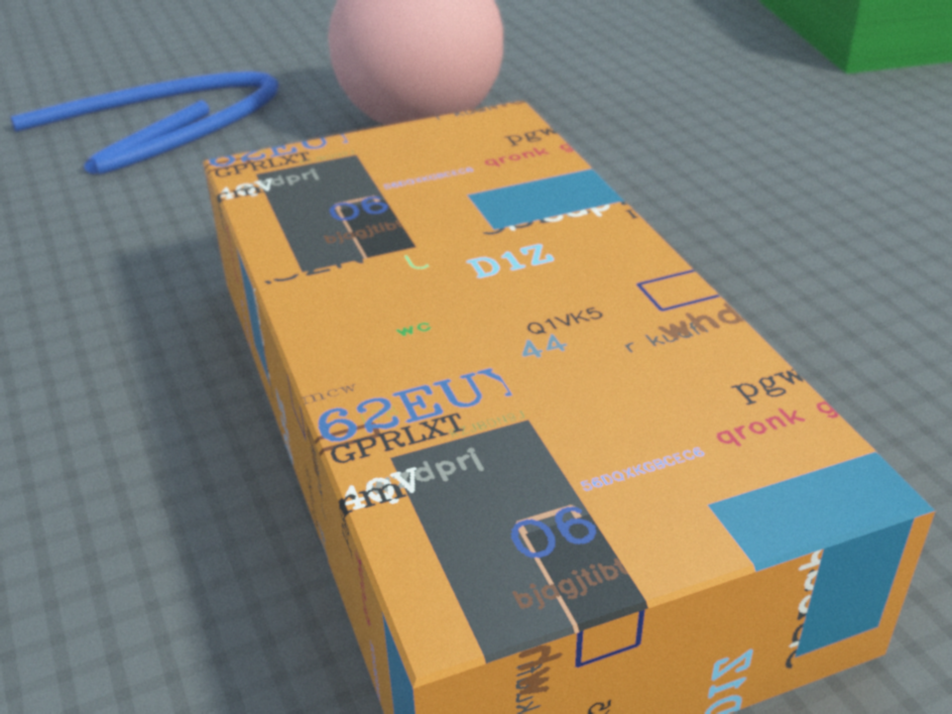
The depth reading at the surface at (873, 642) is 19 centimetres.
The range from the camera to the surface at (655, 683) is 17 centimetres.
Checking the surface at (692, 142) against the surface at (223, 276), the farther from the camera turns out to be the surface at (692, 142).
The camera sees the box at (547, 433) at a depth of 19 centimetres.
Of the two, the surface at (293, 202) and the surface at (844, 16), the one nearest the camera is the surface at (293, 202).
